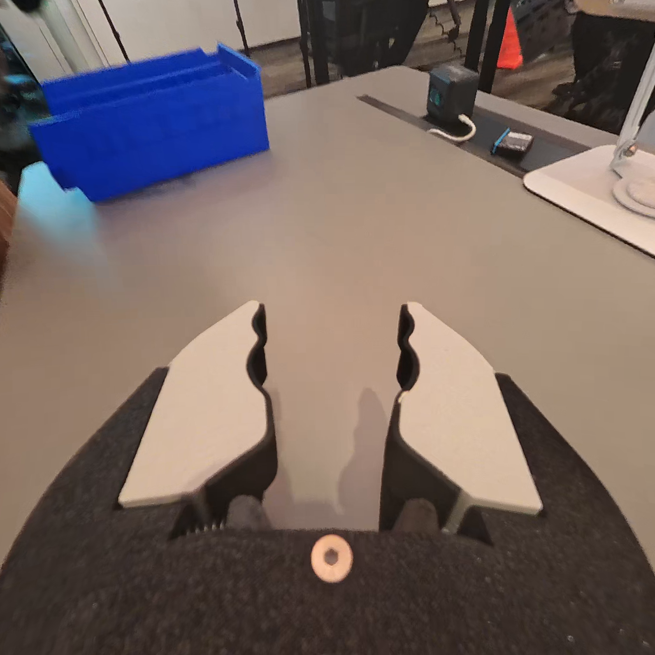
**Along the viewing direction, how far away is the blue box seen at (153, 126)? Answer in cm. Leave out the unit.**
42.6

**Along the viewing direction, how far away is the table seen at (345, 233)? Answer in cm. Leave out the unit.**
36.1

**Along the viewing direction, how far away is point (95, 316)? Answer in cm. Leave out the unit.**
31.8

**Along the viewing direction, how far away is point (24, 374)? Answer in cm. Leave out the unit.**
28.4

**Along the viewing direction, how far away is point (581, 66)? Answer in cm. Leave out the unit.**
192.1

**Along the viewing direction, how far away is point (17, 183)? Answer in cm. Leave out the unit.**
192.0

